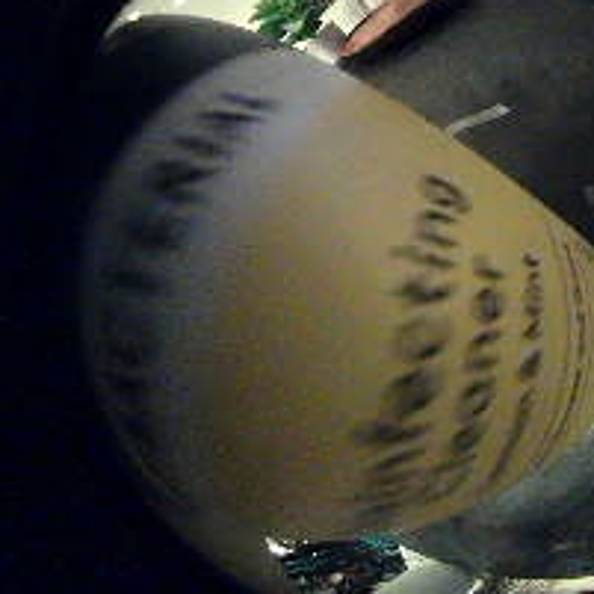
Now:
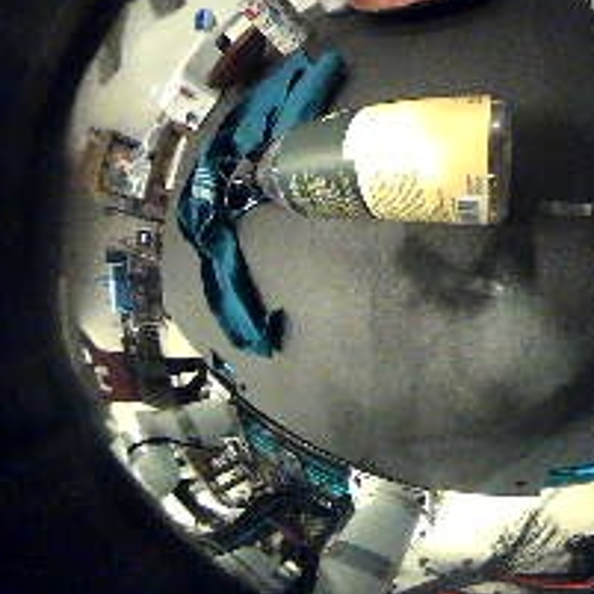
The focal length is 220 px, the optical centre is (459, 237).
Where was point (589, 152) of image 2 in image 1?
out of view
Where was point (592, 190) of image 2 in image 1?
out of view
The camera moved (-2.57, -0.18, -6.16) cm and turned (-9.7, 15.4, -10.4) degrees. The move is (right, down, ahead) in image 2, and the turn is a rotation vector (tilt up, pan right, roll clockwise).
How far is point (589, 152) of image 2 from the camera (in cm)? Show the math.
Same point in image 1: out of view, so can't triangulate
Depth by eye ≈ 16.6 cm
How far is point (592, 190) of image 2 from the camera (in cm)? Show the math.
Same point in image 1: out of view, so can't triangulate
Depth by eye ≈ 16.1 cm
